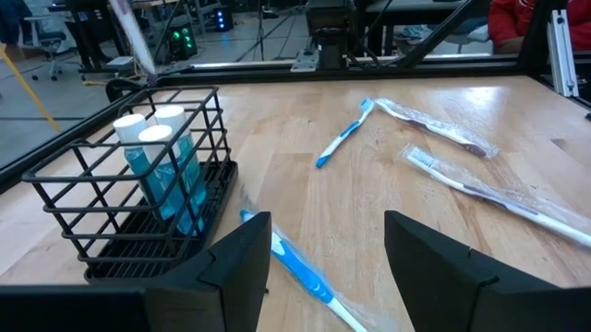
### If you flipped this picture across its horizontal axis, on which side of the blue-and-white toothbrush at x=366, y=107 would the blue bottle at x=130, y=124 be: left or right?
left

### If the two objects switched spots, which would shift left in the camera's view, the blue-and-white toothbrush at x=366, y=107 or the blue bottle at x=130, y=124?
the blue-and-white toothbrush

